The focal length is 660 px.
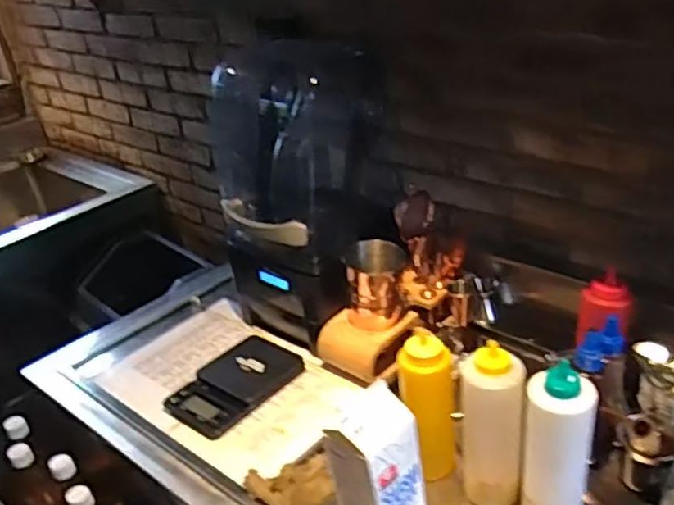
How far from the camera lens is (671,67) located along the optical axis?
838 mm

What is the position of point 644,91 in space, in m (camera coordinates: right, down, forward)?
(0.413, -0.216, 0.872)

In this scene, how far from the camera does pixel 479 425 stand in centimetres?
75.0

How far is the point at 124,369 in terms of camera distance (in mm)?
1092

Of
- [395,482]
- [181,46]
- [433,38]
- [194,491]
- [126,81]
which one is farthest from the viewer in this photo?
[126,81]

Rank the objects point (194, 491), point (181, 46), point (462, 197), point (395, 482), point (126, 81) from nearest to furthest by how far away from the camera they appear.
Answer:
point (395, 482), point (194, 491), point (462, 197), point (181, 46), point (126, 81)

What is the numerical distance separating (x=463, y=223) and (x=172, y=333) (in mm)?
542

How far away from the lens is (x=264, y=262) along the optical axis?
3.449ft

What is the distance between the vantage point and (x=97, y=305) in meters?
1.625

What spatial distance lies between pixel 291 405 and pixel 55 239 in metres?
1.087

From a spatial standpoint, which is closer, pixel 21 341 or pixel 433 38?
pixel 433 38

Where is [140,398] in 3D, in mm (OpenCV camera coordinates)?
(-297, 223, 1008)

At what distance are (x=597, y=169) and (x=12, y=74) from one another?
67.16 inches

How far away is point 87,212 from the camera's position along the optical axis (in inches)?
69.97

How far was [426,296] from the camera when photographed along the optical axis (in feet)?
3.409

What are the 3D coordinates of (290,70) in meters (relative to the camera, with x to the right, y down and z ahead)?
(-0.073, -0.289, 1.068)

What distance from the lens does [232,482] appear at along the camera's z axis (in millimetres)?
841

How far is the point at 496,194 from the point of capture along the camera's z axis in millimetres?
1084

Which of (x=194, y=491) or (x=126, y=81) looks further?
(x=126, y=81)

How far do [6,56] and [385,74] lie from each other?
4.519 feet

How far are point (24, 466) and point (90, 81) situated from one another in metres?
1.110

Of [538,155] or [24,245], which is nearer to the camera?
[538,155]

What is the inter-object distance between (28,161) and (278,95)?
123.6 cm
